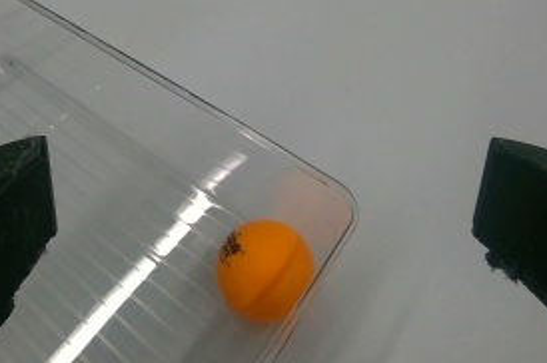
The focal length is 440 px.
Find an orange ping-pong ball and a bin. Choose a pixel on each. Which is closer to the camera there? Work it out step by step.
Orange ping-pong ball: pixel (264, 270), depth: about 16.3 cm
Bin: pixel (102, 132), depth: about 26.2 cm
Depths: 16.3 < 26.2
Closer: orange ping-pong ball
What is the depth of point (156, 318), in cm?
19.7
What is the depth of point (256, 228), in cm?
17.7
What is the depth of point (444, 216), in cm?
21.8
